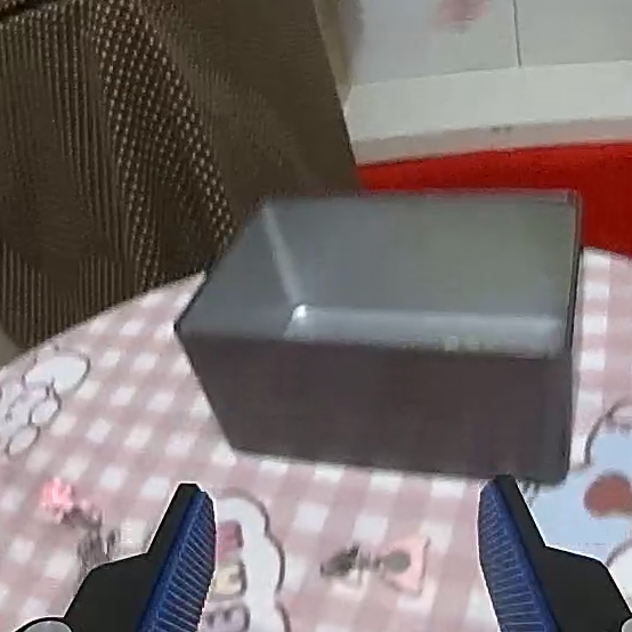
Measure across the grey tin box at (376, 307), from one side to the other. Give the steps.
Real size: about 11.7 cm
Edge pixels: (369, 467), (381, 195)
Size in pixels = sqrt((381 - 369)^2 + (467 - 195)^2) = 272 px
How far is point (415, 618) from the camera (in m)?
0.224
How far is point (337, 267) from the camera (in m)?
0.335
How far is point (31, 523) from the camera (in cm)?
29.2
